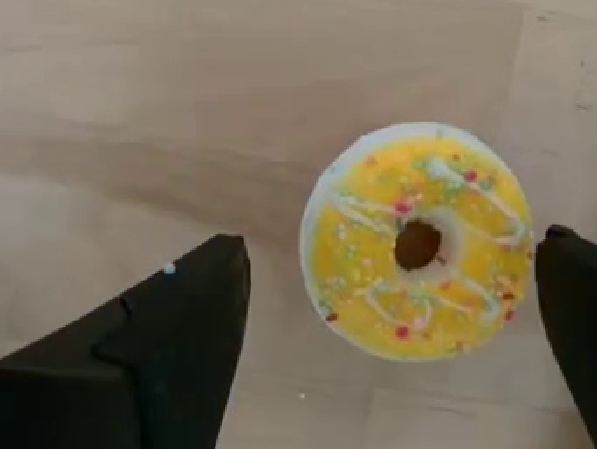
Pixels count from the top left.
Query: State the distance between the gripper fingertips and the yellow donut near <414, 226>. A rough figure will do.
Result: Close to 1 cm.
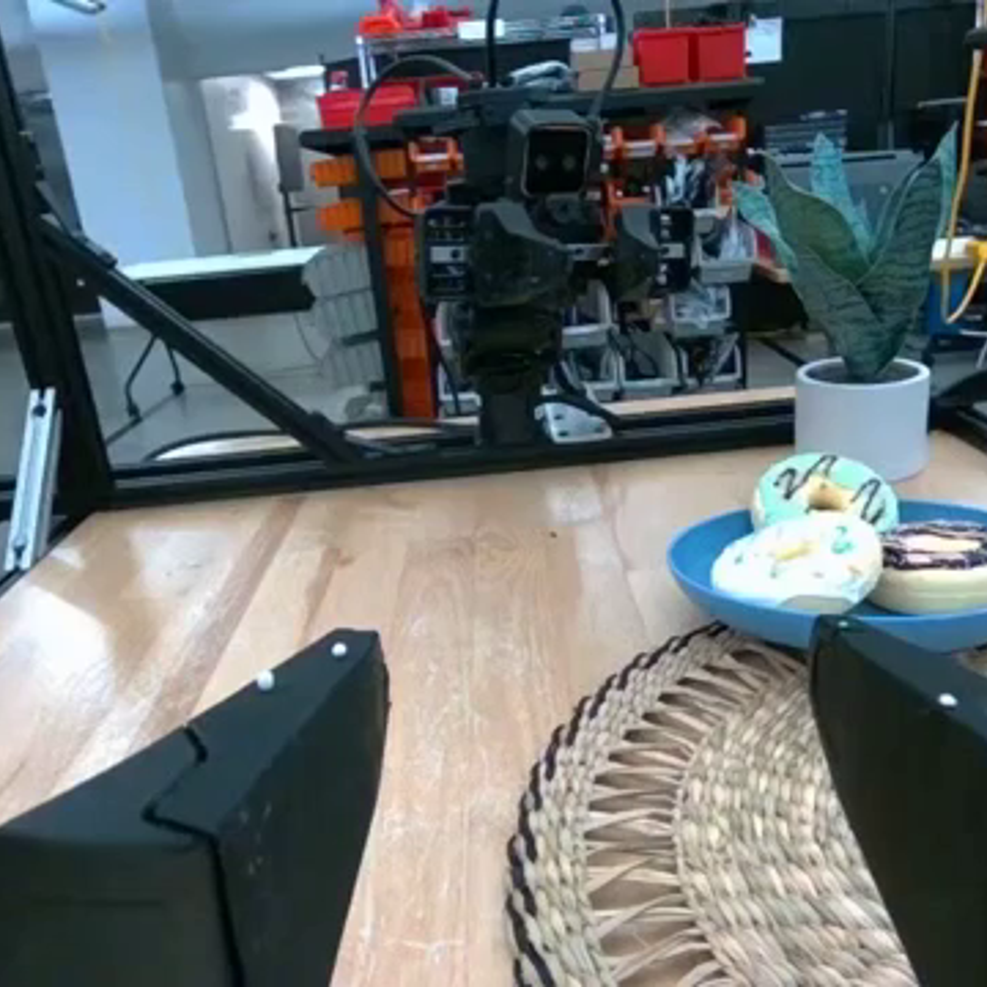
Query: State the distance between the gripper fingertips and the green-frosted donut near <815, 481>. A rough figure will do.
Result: Close to 44 cm.
